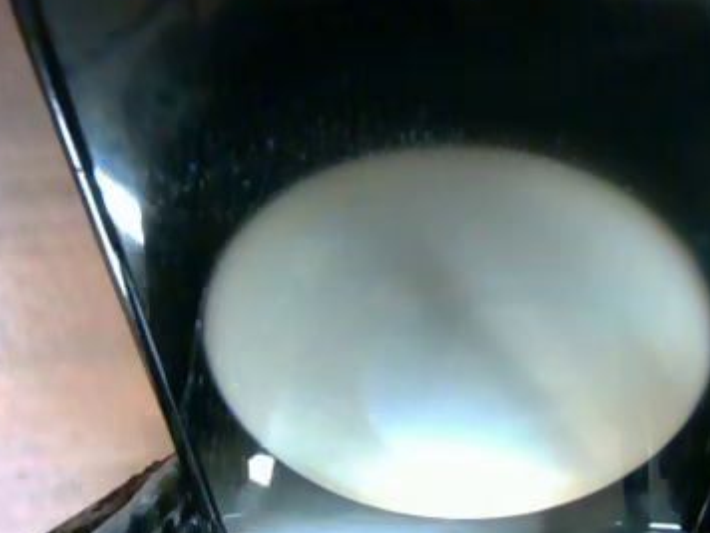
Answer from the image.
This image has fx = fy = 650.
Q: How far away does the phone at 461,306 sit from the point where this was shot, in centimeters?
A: 6.5cm
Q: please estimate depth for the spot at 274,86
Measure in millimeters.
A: 57mm
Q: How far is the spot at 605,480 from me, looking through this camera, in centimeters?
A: 7.9cm
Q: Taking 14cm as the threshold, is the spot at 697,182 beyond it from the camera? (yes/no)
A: no
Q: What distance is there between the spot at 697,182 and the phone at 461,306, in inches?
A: 1.0in
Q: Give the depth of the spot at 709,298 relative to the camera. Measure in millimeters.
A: 62mm
